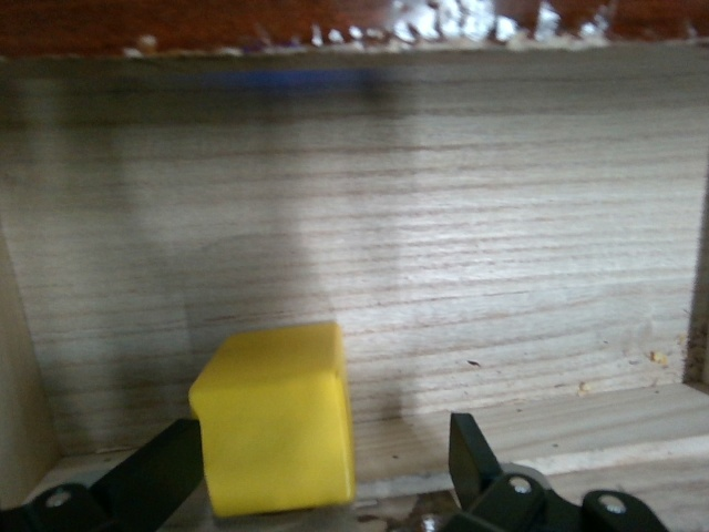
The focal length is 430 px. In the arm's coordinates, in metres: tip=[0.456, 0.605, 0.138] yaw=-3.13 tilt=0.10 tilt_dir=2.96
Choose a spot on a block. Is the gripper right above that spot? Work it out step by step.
Block: pixel (278, 415)
Going straight down, the gripper lands at: (329, 423)
Gap right in the picture: about -0.017 m
Gap up in the picture: about 0.015 m
Picture right, in the arm's axes = (cos(yaw), sin(yaw)) = (cos(-3.13), sin(-3.13)) = (-1.000, -0.012)
Picture up, in the arm's axes = (-sin(yaw), cos(yaw)) = (0.012, -1.000)
Move = gap right * picture right + gap up * picture up = -0.017 * (-1.000, -0.012) + 0.015 * (0.012, -1.000) = (0.017, -0.015) m
New position = tip + move = (0.456, 0.605) + (0.017, -0.015) = (0.473, 0.590) m
Distance to move = sqrt(0.017^2 + (-0.015)^2) = 0.023 m
Lined up (within 0.02 m)? 0.023 >= 0.02, so no
